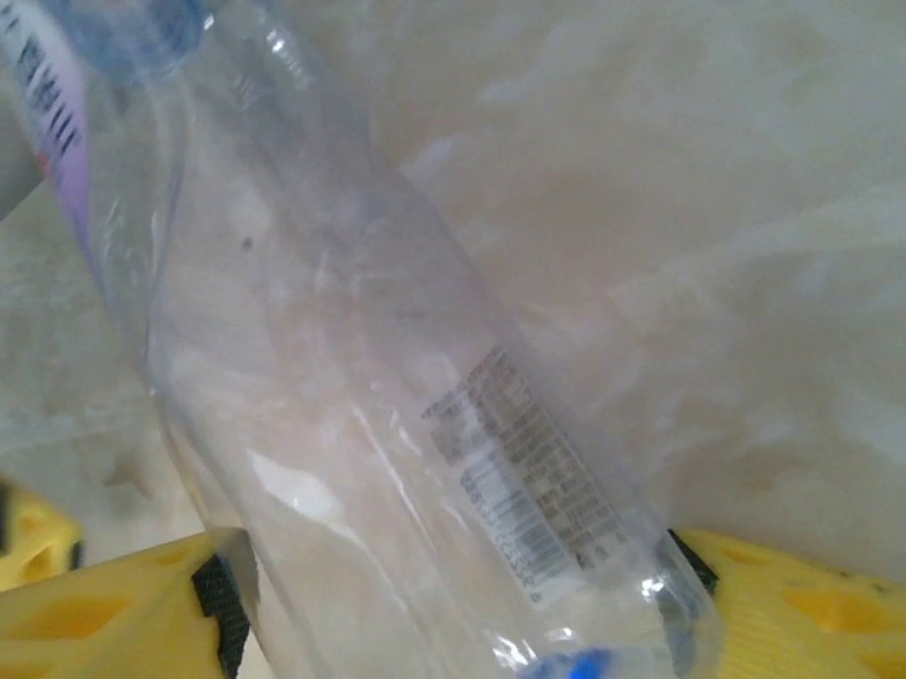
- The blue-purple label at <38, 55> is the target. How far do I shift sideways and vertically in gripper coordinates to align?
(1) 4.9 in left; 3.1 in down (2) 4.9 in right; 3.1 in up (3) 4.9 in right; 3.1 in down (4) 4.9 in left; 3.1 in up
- (4) 4.9 in left; 3.1 in up
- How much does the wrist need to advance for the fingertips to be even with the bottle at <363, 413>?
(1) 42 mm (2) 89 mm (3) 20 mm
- (1) 42 mm
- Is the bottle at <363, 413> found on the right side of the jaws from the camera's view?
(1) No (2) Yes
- (1) No
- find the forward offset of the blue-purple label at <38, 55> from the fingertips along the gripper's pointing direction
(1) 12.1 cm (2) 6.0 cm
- (1) 12.1 cm
